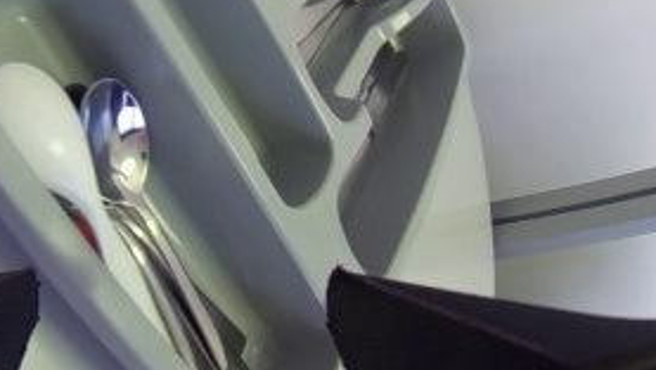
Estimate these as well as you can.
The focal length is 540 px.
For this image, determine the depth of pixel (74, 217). Looks like 14.2 cm.
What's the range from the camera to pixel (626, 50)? Somewhere near 66.6 cm.
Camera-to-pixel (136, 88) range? Looks like 16.4 cm.
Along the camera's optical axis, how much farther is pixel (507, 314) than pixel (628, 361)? 2.1 cm behind.
